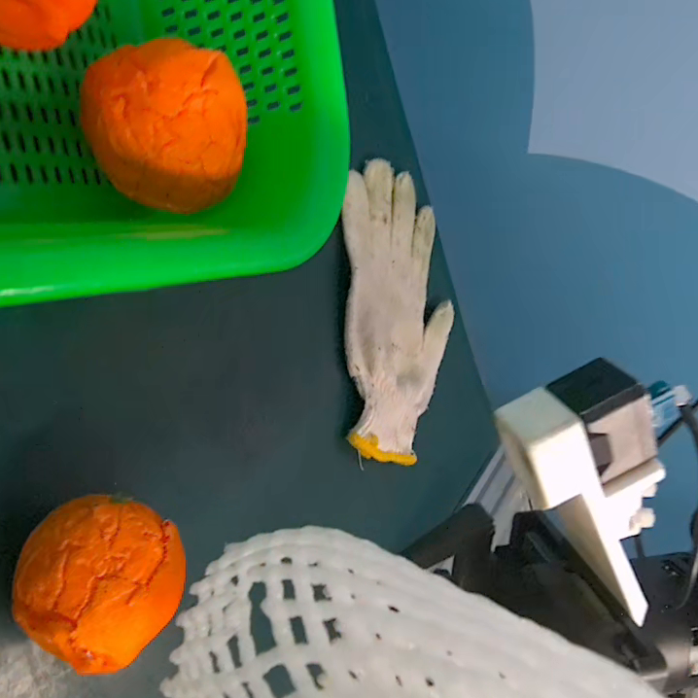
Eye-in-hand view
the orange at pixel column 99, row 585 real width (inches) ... 2.5
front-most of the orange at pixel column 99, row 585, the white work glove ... orange
